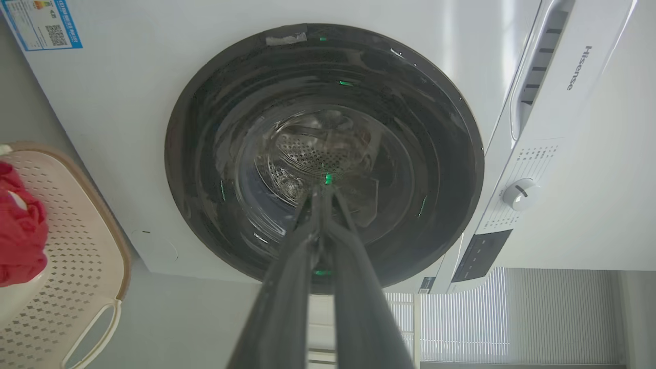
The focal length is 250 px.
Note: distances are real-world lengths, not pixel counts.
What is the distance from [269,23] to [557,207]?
702mm

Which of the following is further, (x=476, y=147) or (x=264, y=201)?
(x=264, y=201)

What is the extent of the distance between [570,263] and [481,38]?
28.95 inches

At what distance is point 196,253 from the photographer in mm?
565

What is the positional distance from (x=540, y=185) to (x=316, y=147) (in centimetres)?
43.0

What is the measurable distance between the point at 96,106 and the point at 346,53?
16.71 inches

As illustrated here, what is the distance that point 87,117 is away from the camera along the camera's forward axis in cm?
41.7

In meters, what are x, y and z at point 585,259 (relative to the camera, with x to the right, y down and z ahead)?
(0.708, 0.229, 0.652)

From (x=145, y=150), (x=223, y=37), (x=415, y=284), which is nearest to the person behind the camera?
(x=223, y=37)

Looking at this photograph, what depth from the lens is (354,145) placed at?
0.431 metres

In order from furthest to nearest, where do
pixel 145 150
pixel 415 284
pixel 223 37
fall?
1. pixel 415 284
2. pixel 145 150
3. pixel 223 37

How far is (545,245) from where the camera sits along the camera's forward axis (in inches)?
24.57

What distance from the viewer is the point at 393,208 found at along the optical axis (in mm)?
460

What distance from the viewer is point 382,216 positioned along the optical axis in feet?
1.579

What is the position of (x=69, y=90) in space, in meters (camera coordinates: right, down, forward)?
(-0.427, -0.143, 0.394)

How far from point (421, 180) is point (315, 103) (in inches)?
8.03

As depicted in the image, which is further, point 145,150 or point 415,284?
point 415,284

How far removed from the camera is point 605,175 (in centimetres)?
51.1

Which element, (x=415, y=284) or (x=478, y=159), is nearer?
(x=478, y=159)

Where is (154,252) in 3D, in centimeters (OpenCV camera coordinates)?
(-40.7, 18.0, 58.0)

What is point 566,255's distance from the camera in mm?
638

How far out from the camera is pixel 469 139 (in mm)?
355

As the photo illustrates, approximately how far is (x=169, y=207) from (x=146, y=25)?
12.79 inches
